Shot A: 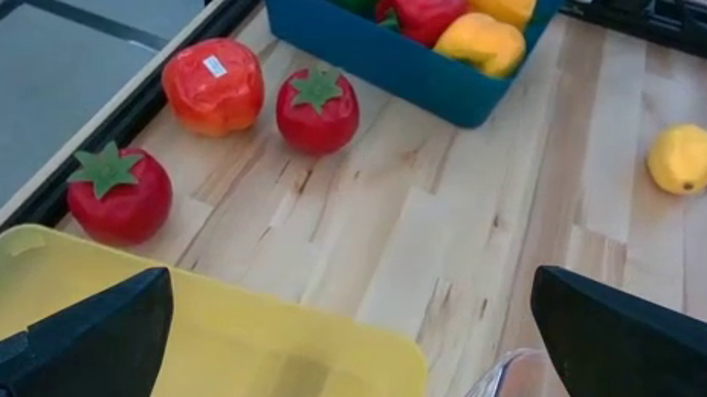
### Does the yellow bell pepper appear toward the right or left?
Right.

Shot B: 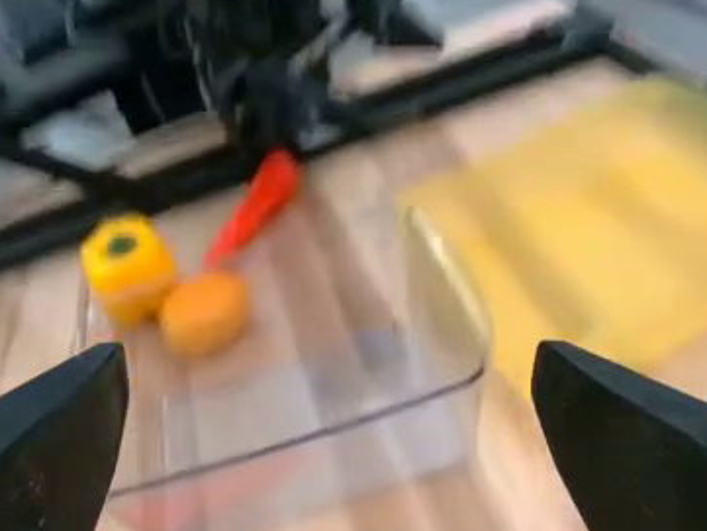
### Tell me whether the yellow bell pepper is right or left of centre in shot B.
Left.

